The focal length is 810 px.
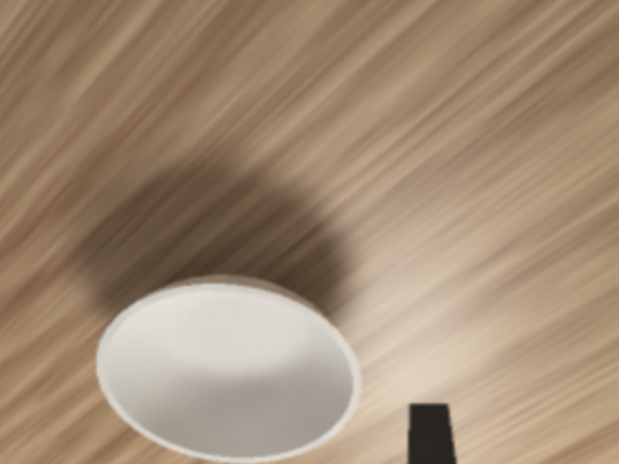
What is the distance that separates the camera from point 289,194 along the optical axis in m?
0.272

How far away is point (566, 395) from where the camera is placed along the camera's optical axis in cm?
32.5

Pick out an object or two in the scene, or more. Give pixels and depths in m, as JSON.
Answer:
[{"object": "bowl", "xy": [228, 370], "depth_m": 0.319}]

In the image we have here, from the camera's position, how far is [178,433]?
1.034 ft

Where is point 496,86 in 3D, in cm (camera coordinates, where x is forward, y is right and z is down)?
(24.4, 5.6, -4.3)

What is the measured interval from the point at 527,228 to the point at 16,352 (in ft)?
0.665

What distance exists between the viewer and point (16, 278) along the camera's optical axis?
30.1cm

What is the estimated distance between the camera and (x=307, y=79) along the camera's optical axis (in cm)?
24.7

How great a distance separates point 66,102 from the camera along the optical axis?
0.840ft

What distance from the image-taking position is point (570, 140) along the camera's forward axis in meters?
0.254

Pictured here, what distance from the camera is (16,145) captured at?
0.874 feet

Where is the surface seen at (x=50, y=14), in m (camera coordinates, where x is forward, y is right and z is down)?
(0.240, -0.072, -0.060)
